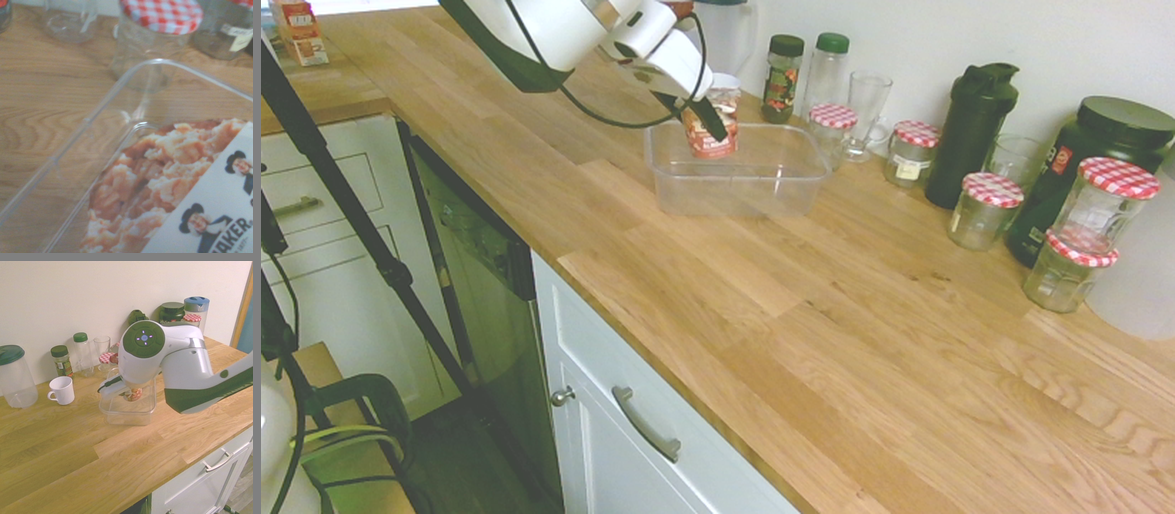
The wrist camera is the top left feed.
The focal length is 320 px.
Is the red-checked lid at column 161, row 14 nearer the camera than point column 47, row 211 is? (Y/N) N
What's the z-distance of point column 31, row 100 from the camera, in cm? It's 31.9 cm away.
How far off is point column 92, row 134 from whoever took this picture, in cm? About 30.7 cm from the camera.
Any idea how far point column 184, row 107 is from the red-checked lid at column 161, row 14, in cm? About 10.5 cm.
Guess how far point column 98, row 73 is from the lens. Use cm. 36.6 cm, roughly.
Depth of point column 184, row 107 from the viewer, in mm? Estimated at 355 mm.
